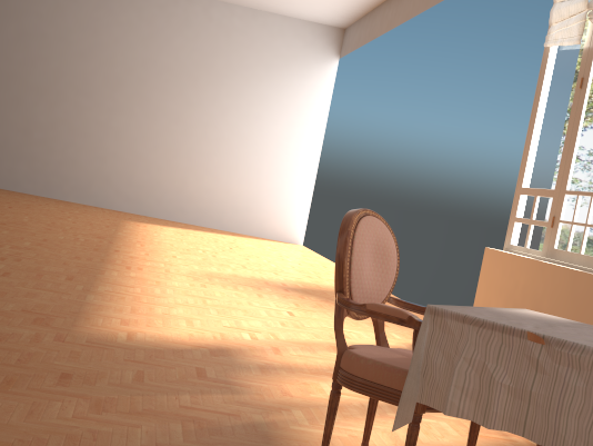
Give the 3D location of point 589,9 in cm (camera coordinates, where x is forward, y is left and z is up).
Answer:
(685, -203, 148)

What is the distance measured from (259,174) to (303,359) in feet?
40.2

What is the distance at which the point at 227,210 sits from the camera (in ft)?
58.3

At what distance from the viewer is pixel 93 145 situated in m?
17.4

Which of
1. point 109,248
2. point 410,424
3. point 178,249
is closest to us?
point 410,424

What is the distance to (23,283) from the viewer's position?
654cm

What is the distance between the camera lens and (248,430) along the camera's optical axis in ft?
12.5

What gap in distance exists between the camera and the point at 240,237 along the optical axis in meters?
16.7

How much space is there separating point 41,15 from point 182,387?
14.0 meters

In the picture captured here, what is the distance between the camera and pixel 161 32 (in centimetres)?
1741

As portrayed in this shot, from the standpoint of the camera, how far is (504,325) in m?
2.91

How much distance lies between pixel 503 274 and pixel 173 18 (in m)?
11.5

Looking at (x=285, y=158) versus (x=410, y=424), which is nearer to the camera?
(x=410, y=424)

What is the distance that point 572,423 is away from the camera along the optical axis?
2.76m

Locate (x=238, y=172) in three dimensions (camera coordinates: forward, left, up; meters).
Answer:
(17.76, 1.05, 0.90)

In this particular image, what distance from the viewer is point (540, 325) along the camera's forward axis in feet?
10.2

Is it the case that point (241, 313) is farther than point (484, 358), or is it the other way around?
point (241, 313)

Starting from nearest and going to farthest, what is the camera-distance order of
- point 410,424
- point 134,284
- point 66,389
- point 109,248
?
point 410,424 < point 66,389 < point 134,284 < point 109,248

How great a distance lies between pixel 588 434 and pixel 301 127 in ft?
50.3

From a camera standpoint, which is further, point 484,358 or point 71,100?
point 71,100

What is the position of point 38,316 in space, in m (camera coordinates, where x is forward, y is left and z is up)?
(5.40, 1.42, -0.51)

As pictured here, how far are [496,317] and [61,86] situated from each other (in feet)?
49.7

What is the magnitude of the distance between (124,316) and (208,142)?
11853mm
